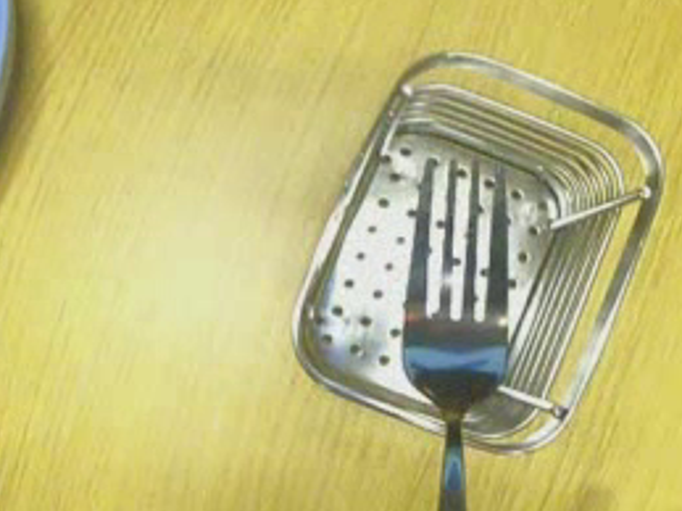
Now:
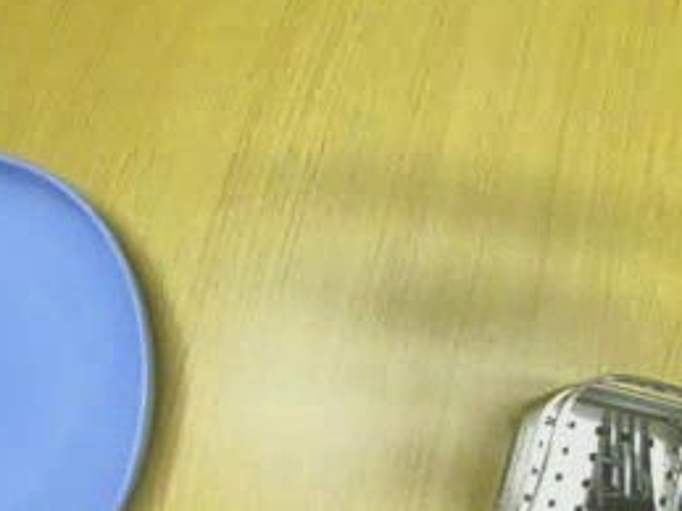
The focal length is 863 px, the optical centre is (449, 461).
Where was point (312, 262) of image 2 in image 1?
out of view
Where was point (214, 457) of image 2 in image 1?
[57, 169]
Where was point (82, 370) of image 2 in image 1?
out of view
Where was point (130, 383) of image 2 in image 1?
out of view
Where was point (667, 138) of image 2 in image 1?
out of view
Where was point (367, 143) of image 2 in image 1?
out of view
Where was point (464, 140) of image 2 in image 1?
out of view
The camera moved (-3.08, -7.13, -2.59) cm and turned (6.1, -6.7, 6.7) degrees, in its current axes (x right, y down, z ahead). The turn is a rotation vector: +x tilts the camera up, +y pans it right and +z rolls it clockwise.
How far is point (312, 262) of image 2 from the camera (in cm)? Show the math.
Match in image 1: out of view, so can't triangulate
Depth by eye: about 33.1 cm
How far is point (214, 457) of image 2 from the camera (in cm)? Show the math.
Match in image 1: (57, 169)
Lens distortion: too large to triangulate
Depth by eye: about 33.1 cm
